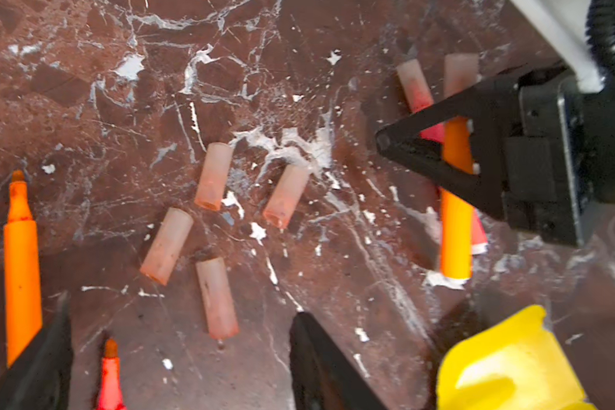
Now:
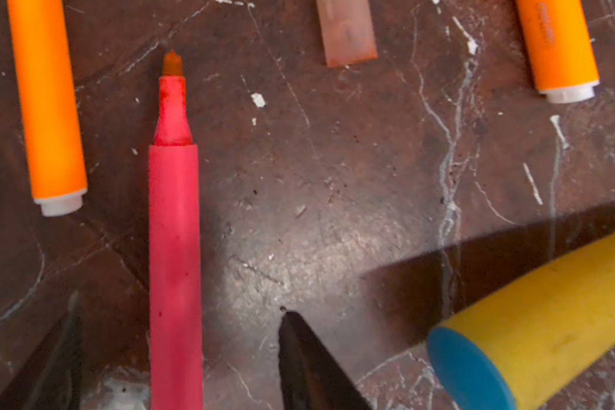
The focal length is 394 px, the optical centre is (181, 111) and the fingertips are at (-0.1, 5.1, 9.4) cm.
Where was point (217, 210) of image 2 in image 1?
out of view
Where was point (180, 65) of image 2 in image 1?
[116, 348]
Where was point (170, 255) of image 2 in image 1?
out of view
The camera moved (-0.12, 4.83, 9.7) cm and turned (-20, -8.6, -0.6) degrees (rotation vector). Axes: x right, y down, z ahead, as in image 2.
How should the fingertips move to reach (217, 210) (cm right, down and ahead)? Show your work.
In image 1: out of view, so can't triangulate
Depth by eye: about 12.8 cm
Right of the camera: about 1.2 cm
Down from the camera: about 3.0 cm
Offset = (right, down, depth) - fingertips = (1.2, 3.0, 12.8) - (-0.1, 5.1, 9.4) = (1.3, -2.1, 3.4) cm
Is that point where the fingertips would close? no
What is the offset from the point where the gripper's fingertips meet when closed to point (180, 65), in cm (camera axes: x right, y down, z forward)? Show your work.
In image 1: (116, 348)
Lens distortion: small, but non-square pixels can throw off triangulation
Depth by eye: about 12.0 cm
Right of the camera = (x - centre x) * depth / focal length = (180 - 181) * 12.0 / 394 = 0.0 cm
Down from the camera = (y - centre y) * depth / focal length = (65 - 111) * 12.0 / 394 = -1.4 cm
Offset = (right, down, depth) - fingertips = (0.0, -1.4, 12.0) - (-0.1, 5.1, 9.4) = (0.1, -6.5, 2.6) cm
Is that point where the fingertips would close? no
